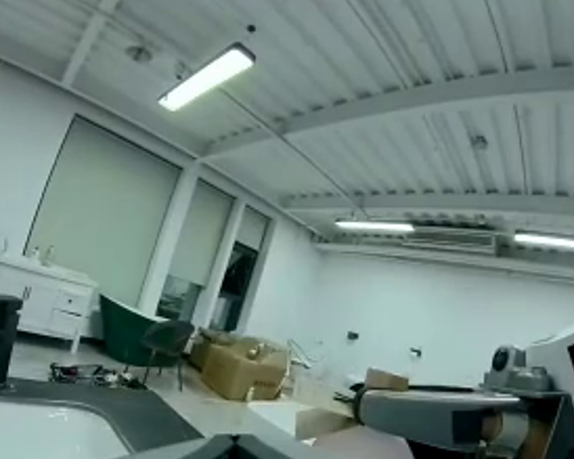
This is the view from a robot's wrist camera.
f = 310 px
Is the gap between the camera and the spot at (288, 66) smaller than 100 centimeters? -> no
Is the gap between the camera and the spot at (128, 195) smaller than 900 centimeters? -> yes
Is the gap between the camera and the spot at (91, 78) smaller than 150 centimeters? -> no
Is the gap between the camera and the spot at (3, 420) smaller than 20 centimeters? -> no
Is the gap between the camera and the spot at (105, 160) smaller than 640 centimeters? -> yes
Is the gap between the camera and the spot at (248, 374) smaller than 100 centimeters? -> no
